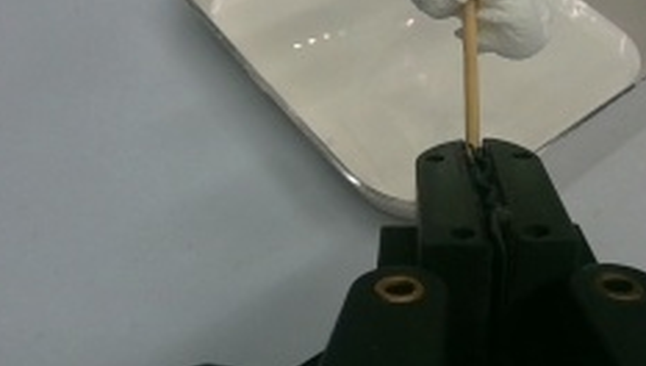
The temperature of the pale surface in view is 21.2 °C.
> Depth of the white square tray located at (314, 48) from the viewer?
In camera coordinates, the white square tray located at (314, 48) has a depth of 23.0 cm.
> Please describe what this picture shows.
A black robotic gripper holds a thin wooden stick with a white, soft-looking mass at its far end, above a shiny-rimmed white tray on a pale surface.
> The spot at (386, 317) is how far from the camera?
The camera is separated from the spot at (386, 317) by 6.7 cm.
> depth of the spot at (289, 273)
Along the camera's viewing axis, the spot at (289, 273) is 18.1 cm out.
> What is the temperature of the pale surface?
The temperature of the pale surface is 21.2 °C.
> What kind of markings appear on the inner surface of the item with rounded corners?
Small bright spots of reflected light
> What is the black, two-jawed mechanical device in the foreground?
Gripper
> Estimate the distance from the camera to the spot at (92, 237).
The spot at (92, 237) sits 19.1 cm from the camera.
